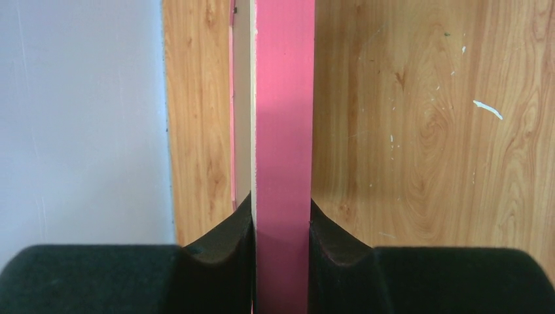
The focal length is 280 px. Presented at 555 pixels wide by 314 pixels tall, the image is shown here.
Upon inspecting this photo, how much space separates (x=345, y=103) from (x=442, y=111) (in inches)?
4.78

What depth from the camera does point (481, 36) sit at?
0.30 m

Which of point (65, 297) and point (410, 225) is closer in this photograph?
point (65, 297)

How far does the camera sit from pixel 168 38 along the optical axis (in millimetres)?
609

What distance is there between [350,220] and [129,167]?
47.8cm

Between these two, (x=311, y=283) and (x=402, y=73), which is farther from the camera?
(x=402, y=73)

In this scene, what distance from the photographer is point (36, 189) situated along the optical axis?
1.590ft

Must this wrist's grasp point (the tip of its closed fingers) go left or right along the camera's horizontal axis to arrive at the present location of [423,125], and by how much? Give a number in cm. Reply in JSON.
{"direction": "right", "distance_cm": 17.3}

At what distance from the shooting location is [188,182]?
2.059 ft

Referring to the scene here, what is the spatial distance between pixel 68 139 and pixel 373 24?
55.2 centimetres

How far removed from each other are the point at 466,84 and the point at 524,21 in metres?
0.07

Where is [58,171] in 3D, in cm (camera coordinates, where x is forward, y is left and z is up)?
(50.7, 40.6, -2.0)

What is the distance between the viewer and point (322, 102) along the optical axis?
417mm

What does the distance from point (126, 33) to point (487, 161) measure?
66.8 cm

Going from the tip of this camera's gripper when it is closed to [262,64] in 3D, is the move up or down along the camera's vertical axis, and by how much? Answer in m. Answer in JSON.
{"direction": "up", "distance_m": 0.049}

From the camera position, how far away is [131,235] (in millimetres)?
622

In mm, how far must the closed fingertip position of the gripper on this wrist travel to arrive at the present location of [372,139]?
267

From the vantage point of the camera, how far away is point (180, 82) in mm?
601

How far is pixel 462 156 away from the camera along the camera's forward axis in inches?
12.74

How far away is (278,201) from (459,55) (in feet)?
1.06

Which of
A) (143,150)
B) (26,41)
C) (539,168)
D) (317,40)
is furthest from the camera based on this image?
(143,150)

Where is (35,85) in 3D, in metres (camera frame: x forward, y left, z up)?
(0.472, 0.418, 0.126)

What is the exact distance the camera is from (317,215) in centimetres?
10.7

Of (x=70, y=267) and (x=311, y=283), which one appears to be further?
(x=311, y=283)

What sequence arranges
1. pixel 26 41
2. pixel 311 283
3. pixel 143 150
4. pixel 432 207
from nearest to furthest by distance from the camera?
pixel 311 283, pixel 432 207, pixel 26 41, pixel 143 150

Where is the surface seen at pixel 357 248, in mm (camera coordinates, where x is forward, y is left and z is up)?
(78, -21, -25)

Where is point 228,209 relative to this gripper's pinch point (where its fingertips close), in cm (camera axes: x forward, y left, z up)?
(41.2, 10.6, -8.0)
